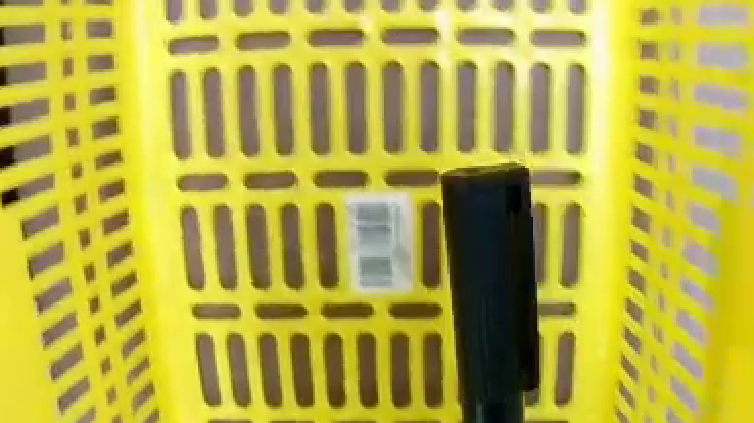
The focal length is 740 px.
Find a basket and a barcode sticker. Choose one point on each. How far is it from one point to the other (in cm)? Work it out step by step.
Basket: pixel (148, 80), depth ≈ 25.6 cm
Barcode sticker: pixel (381, 217), depth ≈ 28.0 cm
Gap across the image ≈ 10.3 cm
Depth gap = 28.0 − 25.6 = 2.4 cm
Distance = √(gap across the image² + depth gap²) = √(10.3² + 2.4²) = 10.6 cm
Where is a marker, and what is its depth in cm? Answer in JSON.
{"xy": [485, 201], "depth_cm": 11.8}
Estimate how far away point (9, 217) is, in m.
0.19
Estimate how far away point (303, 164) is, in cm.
27.2
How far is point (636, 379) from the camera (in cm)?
28.2
